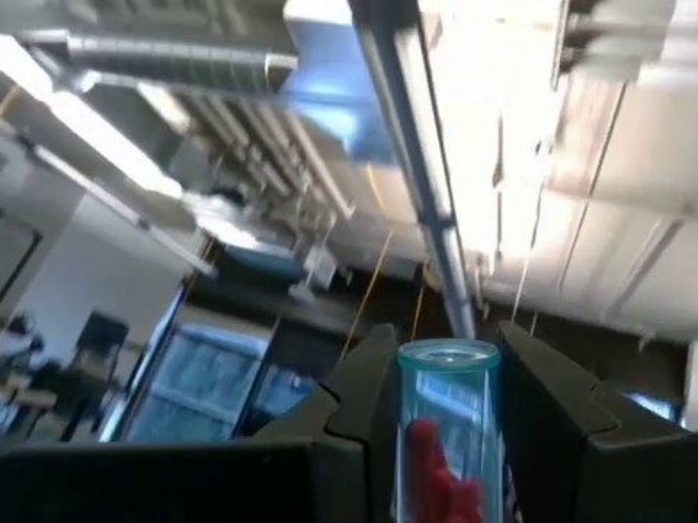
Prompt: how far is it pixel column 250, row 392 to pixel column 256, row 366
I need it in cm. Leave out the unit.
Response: 28

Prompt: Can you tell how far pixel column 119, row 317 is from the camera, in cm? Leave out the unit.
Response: 479

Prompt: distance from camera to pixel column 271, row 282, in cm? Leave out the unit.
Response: 565

